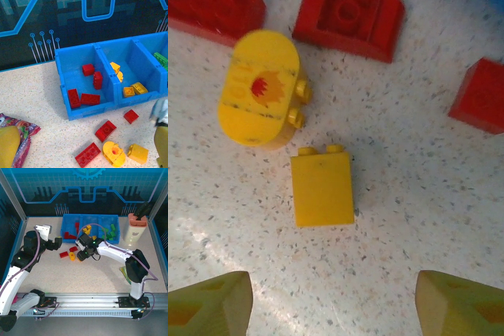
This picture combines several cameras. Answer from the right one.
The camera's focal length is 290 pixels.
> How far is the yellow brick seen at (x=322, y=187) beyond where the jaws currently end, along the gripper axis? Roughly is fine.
About 7 centimeters along the axis.
